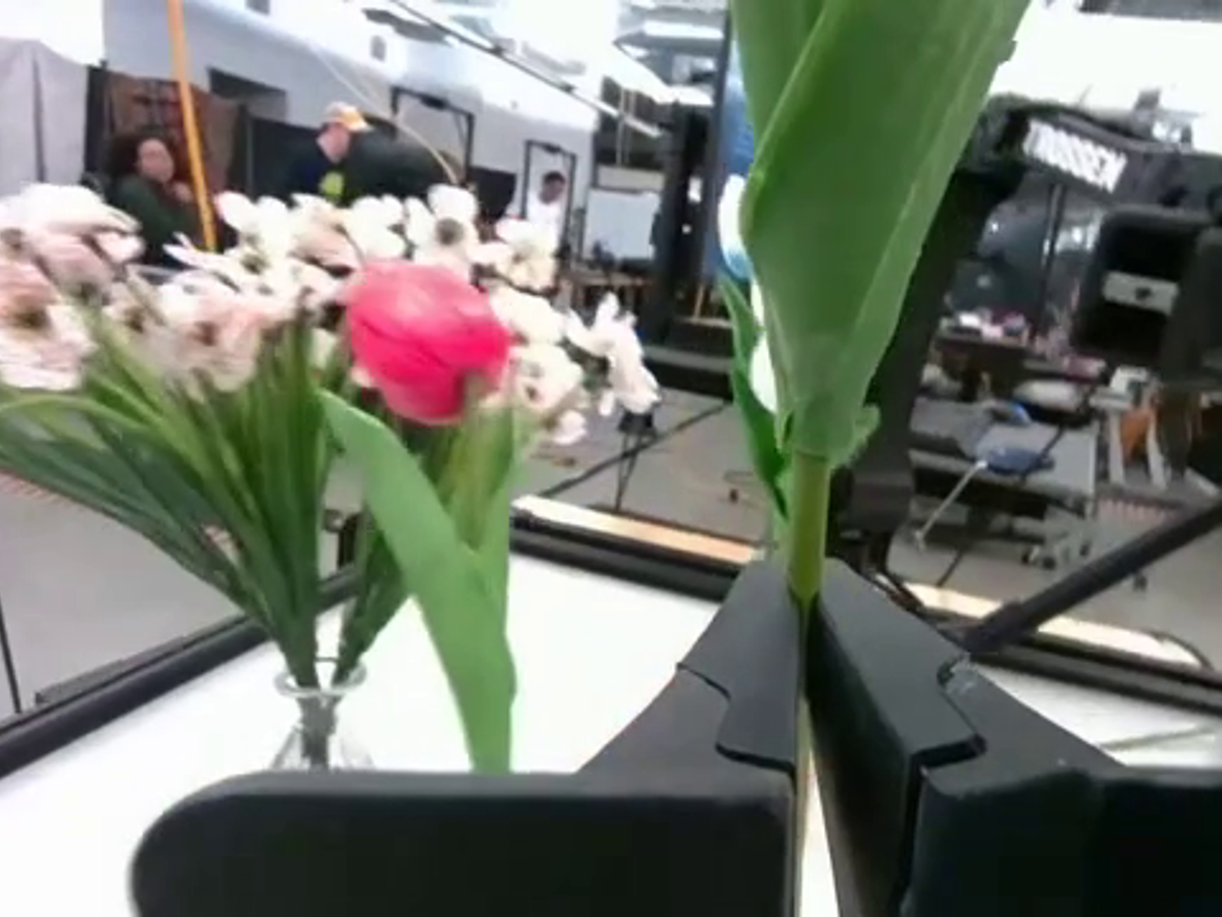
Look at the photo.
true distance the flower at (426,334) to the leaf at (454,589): 6.7 centimeters
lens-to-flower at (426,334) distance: 20.1 centimeters
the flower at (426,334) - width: 3.4 centimeters
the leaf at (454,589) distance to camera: 21.7 centimeters
